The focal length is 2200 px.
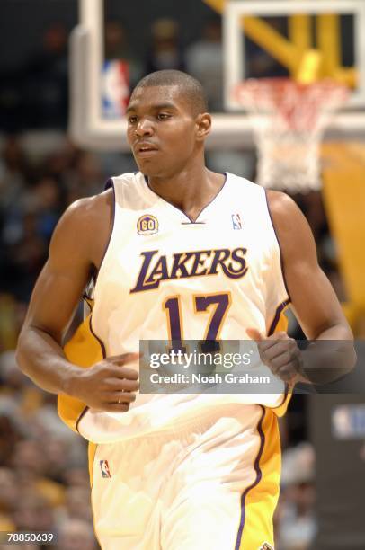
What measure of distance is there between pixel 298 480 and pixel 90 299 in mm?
9464

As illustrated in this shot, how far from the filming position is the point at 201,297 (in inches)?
272

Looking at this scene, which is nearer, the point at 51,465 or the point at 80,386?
the point at 80,386

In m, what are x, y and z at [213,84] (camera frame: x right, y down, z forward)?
(0.27, -1.68, 19.45)

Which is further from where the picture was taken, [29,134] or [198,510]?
[29,134]

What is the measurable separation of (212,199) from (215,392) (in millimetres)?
845

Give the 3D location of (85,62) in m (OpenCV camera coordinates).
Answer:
(-0.65, -1.44, 14.87)

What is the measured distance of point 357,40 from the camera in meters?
15.3

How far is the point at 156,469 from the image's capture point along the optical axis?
689 cm

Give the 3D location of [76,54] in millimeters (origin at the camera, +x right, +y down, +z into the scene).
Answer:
(-717, -1498, 14937)

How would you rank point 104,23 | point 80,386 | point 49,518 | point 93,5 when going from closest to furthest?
point 80,386, point 49,518, point 93,5, point 104,23

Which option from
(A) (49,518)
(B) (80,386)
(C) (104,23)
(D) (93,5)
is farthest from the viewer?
(C) (104,23)

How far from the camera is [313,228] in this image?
2047 cm

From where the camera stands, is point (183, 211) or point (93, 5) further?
point (93, 5)

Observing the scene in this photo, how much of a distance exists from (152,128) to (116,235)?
37 cm

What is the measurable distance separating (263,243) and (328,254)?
1415 centimetres

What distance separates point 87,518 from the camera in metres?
14.0

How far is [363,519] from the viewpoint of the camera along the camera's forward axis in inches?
561

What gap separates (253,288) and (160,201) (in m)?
0.52

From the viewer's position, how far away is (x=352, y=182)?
15.9 m

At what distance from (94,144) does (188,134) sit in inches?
290

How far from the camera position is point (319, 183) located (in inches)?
628

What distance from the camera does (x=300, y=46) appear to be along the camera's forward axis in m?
16.1
